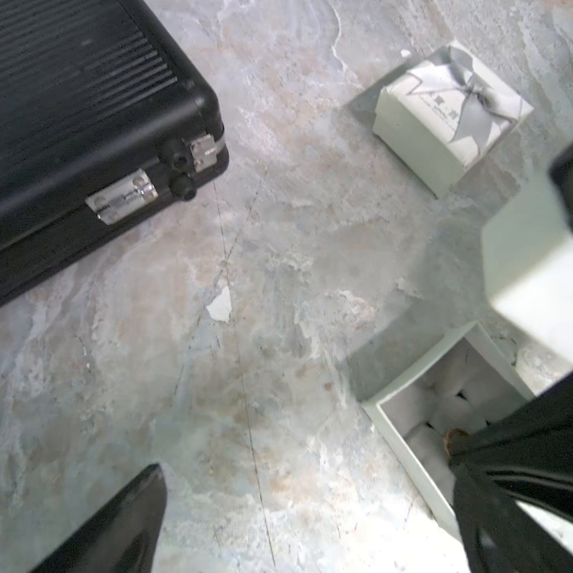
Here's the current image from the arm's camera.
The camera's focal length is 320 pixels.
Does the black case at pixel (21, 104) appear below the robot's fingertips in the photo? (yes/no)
no
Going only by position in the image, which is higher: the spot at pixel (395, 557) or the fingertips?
the fingertips
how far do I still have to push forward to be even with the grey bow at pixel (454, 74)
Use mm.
187
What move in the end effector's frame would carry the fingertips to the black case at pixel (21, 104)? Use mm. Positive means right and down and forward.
-140, -94, 116
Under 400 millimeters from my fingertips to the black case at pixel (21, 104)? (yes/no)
yes
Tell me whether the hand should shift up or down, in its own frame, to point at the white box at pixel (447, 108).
up
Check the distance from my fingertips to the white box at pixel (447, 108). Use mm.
214
